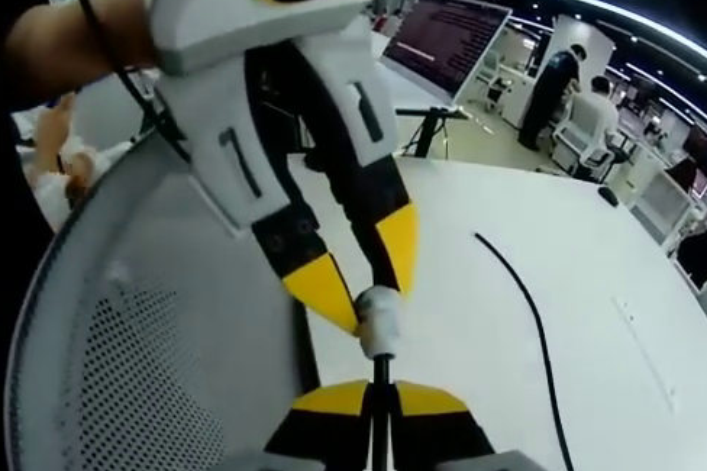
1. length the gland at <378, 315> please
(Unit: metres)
0.029m.
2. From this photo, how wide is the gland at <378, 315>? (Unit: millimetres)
16mm.
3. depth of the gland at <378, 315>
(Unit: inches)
4.9in.
